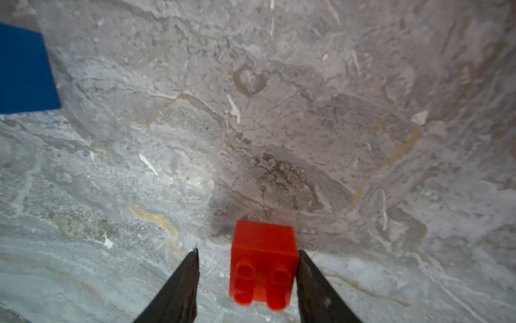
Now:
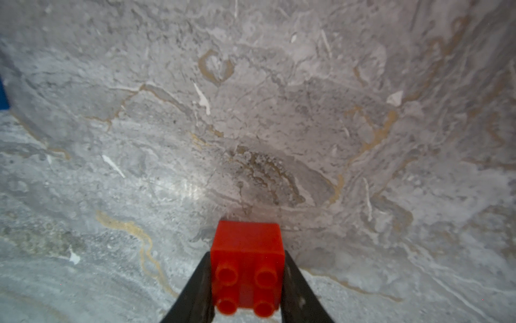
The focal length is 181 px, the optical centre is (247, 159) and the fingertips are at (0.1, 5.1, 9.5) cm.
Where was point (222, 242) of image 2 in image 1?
[241, 240]
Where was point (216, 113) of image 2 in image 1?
[246, 123]
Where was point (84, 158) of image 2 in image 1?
[123, 156]
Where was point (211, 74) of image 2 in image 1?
[244, 87]
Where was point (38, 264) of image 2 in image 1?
[76, 246]
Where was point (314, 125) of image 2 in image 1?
[338, 139]
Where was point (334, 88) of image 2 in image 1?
[360, 105]
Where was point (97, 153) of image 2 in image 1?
[135, 152]
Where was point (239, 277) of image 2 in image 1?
[256, 273]
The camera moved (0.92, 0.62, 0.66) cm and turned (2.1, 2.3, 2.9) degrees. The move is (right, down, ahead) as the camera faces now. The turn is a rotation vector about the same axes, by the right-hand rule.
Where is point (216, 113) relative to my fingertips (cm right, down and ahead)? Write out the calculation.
Same point in image 1: (246, 123)
Lens distortion: small
Corrected for the turn = (246, 123) rotated by (-2.1, -2.3, -2.9) degrees = (237, 130)
Disparity in x = 237 - 216 = 21 px
Pixels from centre = 237 - 247 = -10 px
Depth = (focal length * move right - pixels from centre * move ahead) / disparity = (181 * 0.92 - (-10) * 0.66) / 21 = (166.52 - (-6.6)) / 21 = 173.12 / 21 = 8.2 cm
Right of the camera = (x - centre x) * depth / focal length = (216 - 247) * 8.2 / 181 = -1.4 cm
Down from the camera = (y - centre y) * depth / focal length = (113 - 159) * 8.2 / 181 = -2.1 cm
From the fingertips = (right, down, depth) - fingertips = (-1.4, -2.1, 8.2) - (0.1, 5.1, 9.5) = (-1.5, -7.2, -1.3) cm
Between the fingers? no
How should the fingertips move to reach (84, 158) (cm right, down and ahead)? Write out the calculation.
Same point in image 1: (123, 156)
Lens distortion: small
Corrected for the turn = (123, 156) rotated by (-2.1, -2.3, -2.9) degrees = (112, 169)
Disparity in x = 112 - 84 = 28 px
Pixels from centre = 112 - 247 = -135 px
Depth = (focal length * move right - pixels from centre * move ahead) / disparity = (181 * 0.92 - (-135) * 0.66) / 28 = (166.52 - (-89.1)) / 28 = 255.62 / 28 = 9.1 cm
Right of the camera = (x - centre x) * depth / focal length = (84 - 247) * 9.1 / 181 = -8.2 cm
Down from the camera = (y - centre y) * depth / focal length = (158 - 159) * 9.1 / 181 = -0.1 cm
From the fingertips = (right, down, depth) - fingertips = (-8.2, -0.1, 9.1) - (0.1, 5.1, 9.5) = (-8.3, -5.2, -0.4) cm
Between the fingers? no
